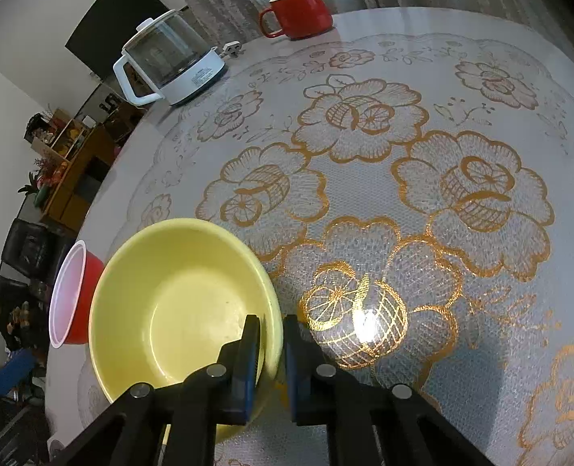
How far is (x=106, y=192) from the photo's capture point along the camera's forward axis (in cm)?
35.8

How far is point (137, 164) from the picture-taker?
336mm

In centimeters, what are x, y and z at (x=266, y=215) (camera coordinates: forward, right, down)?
(16.9, -1.4, -1.2)

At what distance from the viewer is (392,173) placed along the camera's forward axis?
14.4 centimetres

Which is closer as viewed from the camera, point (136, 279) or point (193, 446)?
point (193, 446)

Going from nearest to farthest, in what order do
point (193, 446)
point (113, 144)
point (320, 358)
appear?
point (193, 446)
point (320, 358)
point (113, 144)

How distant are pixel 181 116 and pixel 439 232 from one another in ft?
1.290

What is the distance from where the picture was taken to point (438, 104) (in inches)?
6.09

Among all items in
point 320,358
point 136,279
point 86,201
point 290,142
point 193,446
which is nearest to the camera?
point 193,446

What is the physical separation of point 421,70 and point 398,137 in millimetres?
112

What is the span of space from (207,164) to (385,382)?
23.3cm

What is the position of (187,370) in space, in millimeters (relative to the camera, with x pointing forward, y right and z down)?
(123, -59, 81)

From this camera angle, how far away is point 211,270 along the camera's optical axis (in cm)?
13.8

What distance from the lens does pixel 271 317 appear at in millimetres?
93

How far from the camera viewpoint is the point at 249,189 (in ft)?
0.622

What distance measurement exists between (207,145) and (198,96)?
18.6 cm

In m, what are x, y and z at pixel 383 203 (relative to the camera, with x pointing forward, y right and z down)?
(0.138, 0.057, -0.018)

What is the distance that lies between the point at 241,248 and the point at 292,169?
0.305 feet

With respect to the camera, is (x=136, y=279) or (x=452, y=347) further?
(x=136, y=279)

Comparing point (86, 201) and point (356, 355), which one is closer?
point (356, 355)

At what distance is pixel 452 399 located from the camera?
7.6 cm

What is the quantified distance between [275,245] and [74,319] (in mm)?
179

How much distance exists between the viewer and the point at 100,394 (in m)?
0.156
